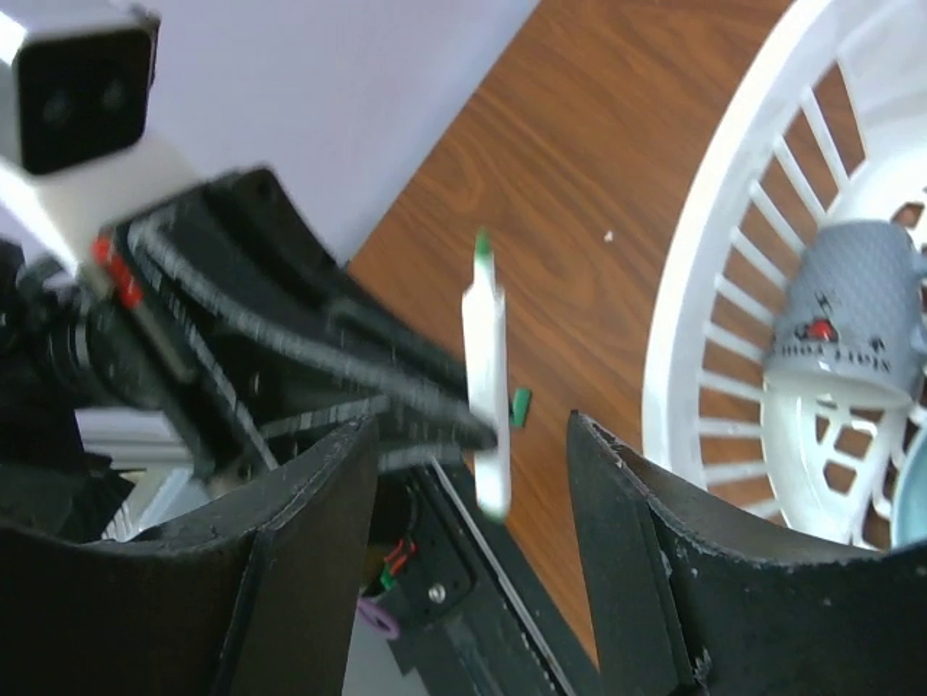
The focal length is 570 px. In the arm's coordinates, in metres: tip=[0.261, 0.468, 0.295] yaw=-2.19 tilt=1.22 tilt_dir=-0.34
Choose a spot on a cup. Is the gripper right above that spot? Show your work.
Cup: at (848, 334)
Going straight down, the gripper lands at: (730, 471)
Gap right in the image ≈ 0.078 m
Gap up in the image ≈ 0.059 m
Image right, in the arm's axes = (cos(yaw), sin(yaw)) = (cos(-2.19), sin(-2.19)) = (-0.580, -0.814)
Image up, in the arm's axes = (-sin(yaw), cos(yaw)) = (0.814, -0.580)
Move = gap right × image right + gap up × image up = 0.078 × (-0.580, -0.814) + 0.059 × (0.814, -0.580) = (0.003, -0.098) m
New position = tip + move = (0.261, 0.468) + (0.003, -0.098) = (0.264, 0.370) m
Distance to move = √(0.003² + (-0.098)²) = 0.098 m
Lined up (within 0.02 m)? 0.098 ≥ 0.02, so no
